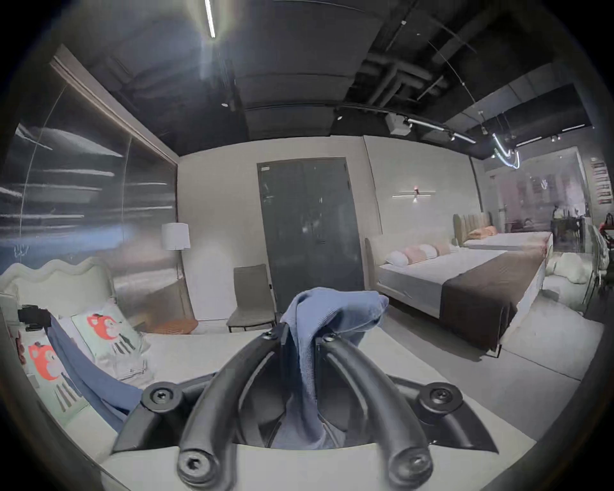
- Could you estimate how far the surface at (318, 231) is from the camera (m)? Roughly is fine. Return JSON.
- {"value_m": 2.7}
- Could you estimate how far the surface at (296, 181) is from the camera (m)? Roughly is fine. Return JSON.
- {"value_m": 2.7}
- Could you estimate how far the surface at (325, 203) is from the camera (m)? Roughly is fine. Return JSON.
- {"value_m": 2.7}
- Could you estimate how far the surface at (393, 142) is from the camera (m)? Roughly is fine. Return JSON.
- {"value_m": 2.9}
- Could you estimate how far the surface at (254, 148) is from the camera (m)? Roughly is fine. Return JSON.
- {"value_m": 2.5}
- Could you estimate how far the surface at (346, 183) is from the camera (m)? Roughly is fine. Return JSON.
- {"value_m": 2.8}
- What's the as-the-crow-flies distance from the surface at (296, 181) to the surface at (325, 203) (m)? Roughly is fine. Return JSON.
- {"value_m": 0.6}
